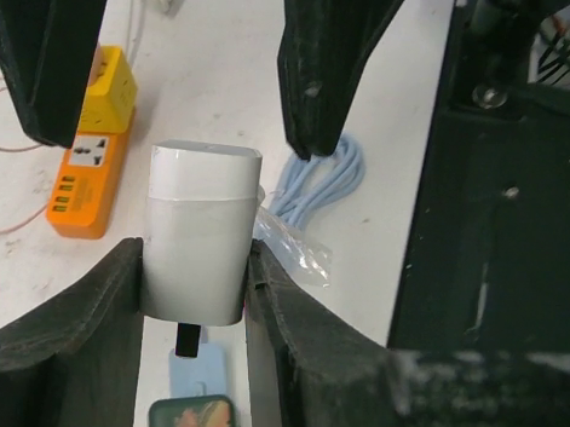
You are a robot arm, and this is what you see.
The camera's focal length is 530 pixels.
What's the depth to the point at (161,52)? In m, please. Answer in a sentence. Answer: The depth is 0.571 metres.
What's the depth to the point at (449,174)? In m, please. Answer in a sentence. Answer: The depth is 0.507 metres.
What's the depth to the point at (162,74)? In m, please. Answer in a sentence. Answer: The depth is 0.558 metres.
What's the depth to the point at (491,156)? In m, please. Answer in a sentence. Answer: The depth is 0.514 metres.
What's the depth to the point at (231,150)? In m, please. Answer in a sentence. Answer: The depth is 0.124 metres.
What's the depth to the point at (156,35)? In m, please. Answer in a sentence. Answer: The depth is 0.583 metres.
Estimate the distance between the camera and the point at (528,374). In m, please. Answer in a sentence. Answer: I'd estimate 0.036 metres.
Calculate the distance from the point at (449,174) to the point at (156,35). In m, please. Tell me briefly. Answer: Looks like 0.351 metres.
